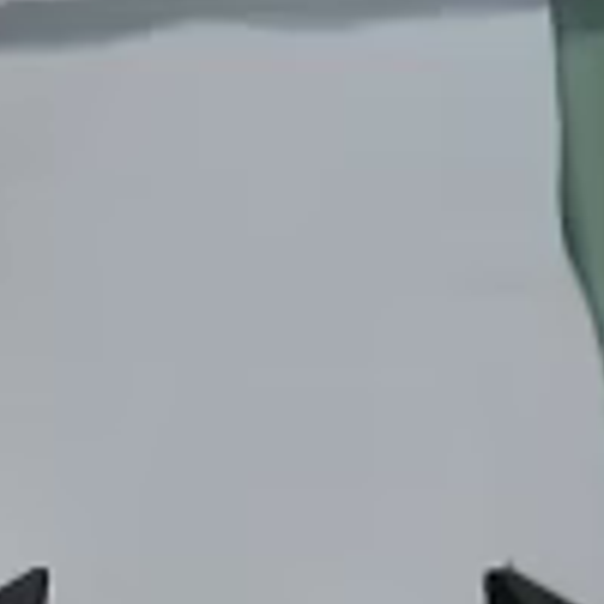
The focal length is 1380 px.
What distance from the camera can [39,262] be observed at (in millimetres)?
314

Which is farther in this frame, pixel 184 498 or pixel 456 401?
pixel 184 498

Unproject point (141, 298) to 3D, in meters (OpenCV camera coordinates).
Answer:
(-0.035, -0.001, 0.303)

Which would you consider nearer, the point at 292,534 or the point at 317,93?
the point at 317,93

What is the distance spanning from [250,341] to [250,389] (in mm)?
12

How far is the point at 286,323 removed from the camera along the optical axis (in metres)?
0.286

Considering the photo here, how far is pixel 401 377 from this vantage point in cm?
27.7

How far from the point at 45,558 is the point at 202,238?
0.377ft

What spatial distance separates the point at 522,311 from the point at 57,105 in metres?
0.108

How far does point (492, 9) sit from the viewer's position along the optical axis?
237 mm

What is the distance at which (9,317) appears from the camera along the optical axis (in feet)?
1.072

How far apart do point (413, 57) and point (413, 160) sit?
0.063 ft

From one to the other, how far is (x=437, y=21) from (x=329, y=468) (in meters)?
0.101

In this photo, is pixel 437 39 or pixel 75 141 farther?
pixel 75 141

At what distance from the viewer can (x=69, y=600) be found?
358mm

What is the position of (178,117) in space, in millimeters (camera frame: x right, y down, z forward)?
(-25, -37, 279)

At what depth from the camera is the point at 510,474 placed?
0.896ft

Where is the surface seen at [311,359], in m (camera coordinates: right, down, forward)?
(0.002, 0.012, 0.286)

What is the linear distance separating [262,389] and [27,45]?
0.088 m

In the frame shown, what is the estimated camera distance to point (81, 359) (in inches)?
12.59

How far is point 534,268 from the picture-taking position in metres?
0.253
